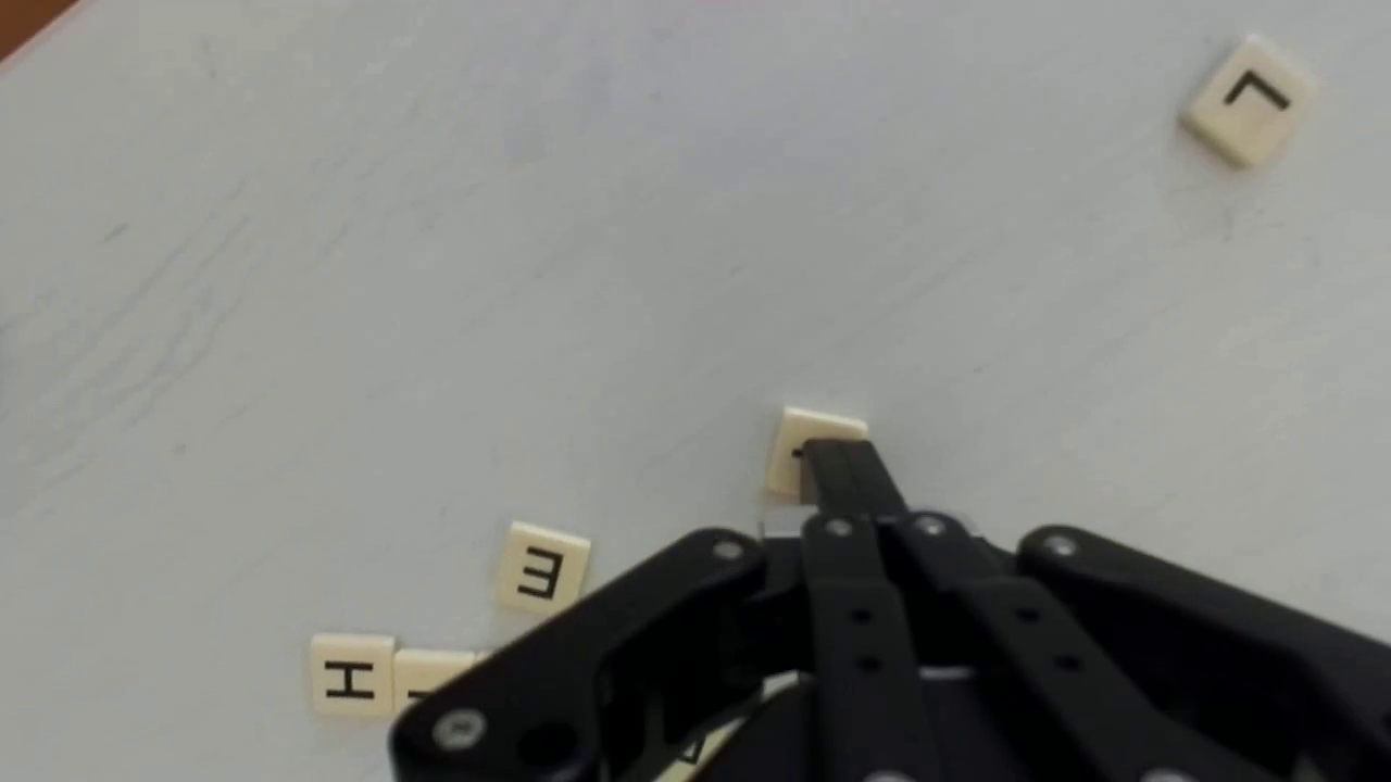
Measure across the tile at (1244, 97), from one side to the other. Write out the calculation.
Real size ~ 1.9 cm
Opposite edges: (1216, 73), (1289, 134)
Size in the image = sqrt((1289 - 1216)**2 + (134 - 73)**2) = 95 px
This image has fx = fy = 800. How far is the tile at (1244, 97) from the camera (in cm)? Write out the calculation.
Distance = focal length * real size / size in the image = 800 * 1.9 / 95 = 16.0 cm
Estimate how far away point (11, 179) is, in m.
0.168
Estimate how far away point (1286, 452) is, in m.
0.175
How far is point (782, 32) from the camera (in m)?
0.160
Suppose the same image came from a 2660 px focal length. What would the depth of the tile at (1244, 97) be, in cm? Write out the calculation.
Distance = focal length * real size / size in the image = 2660 * 1.9 / 95 = 53.2 cm
